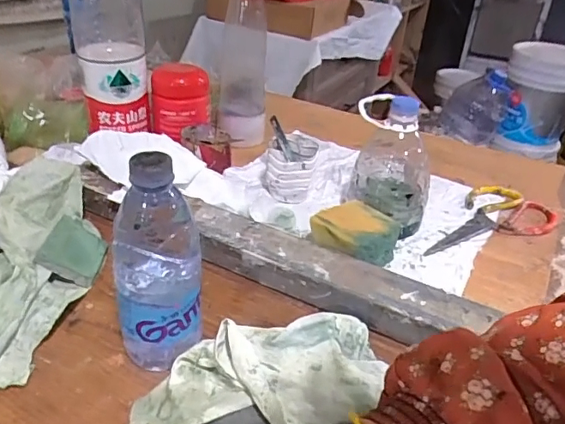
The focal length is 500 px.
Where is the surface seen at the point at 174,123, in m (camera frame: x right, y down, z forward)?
(-0.155, -0.127, 0.713)

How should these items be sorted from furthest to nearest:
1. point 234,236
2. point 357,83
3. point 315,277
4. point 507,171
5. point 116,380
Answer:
point 357,83, point 507,171, point 234,236, point 315,277, point 116,380

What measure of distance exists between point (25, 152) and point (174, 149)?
22.1cm

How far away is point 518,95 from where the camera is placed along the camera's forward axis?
1833 millimetres

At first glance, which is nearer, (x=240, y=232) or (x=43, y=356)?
(x=43, y=356)

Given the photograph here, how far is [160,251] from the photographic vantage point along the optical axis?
0.37m

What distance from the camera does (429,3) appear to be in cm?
218.0

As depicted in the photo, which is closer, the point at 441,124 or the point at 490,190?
the point at 490,190

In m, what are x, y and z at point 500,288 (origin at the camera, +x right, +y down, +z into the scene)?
(0.245, 0.087, 0.566)

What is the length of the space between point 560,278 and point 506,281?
0.245ft

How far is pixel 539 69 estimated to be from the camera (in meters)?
1.80

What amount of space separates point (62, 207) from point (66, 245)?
12.3 centimetres

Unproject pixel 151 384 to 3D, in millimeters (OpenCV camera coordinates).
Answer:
(-112, 147, 425)

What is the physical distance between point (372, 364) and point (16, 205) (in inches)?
16.87

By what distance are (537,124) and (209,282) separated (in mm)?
1758

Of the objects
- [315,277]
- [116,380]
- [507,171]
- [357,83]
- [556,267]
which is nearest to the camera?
[116,380]

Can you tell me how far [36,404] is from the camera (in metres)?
0.40

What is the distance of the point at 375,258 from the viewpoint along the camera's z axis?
559 mm

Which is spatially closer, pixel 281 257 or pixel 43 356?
pixel 43 356

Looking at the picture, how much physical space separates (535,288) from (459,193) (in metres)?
0.21

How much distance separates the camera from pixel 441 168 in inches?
31.58

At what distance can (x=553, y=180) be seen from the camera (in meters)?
0.82

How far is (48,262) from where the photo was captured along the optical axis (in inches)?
19.69
